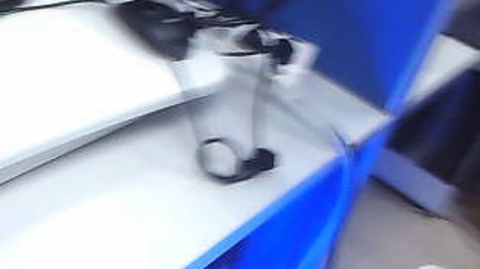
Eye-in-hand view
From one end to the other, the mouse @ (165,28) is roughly 8 cm.
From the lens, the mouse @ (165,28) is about 72 cm away.
